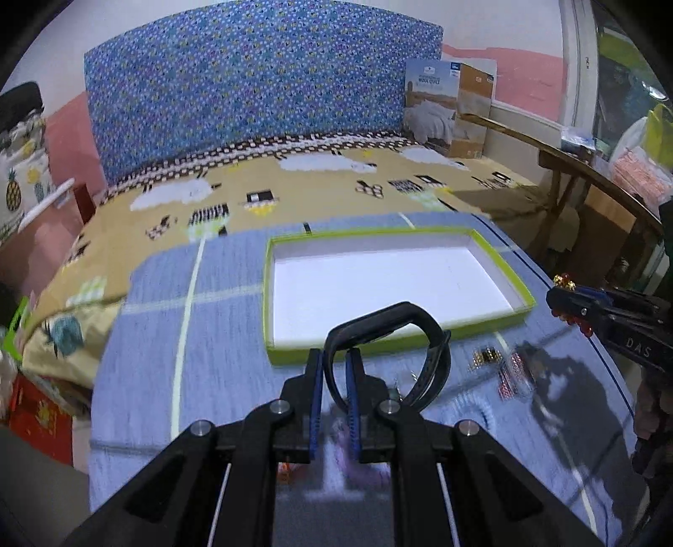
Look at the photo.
Seen from the camera, the spot at x=183, y=317 lies at a depth of 9 inches.
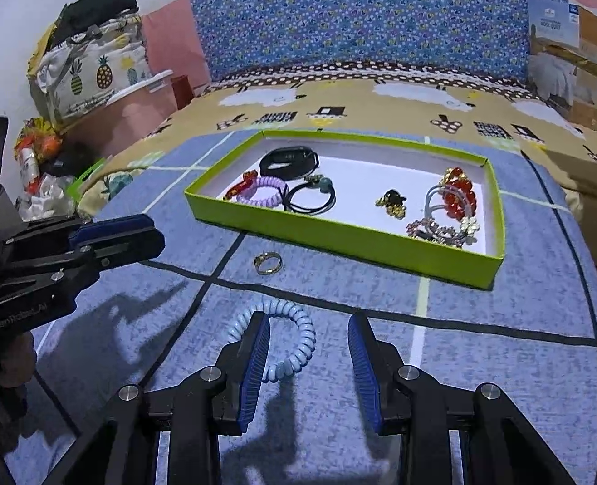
Seen from the camera, the spot at x=147, y=251 lies at a depth of 6 inches.
